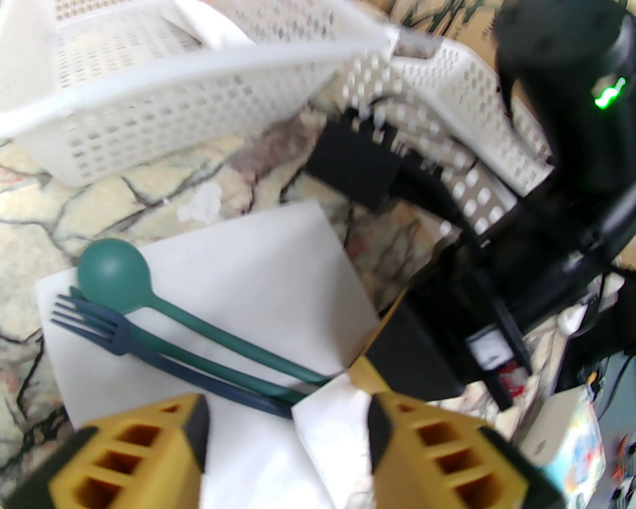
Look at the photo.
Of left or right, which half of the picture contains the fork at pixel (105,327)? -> left
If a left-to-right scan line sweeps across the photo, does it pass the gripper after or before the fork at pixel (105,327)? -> after
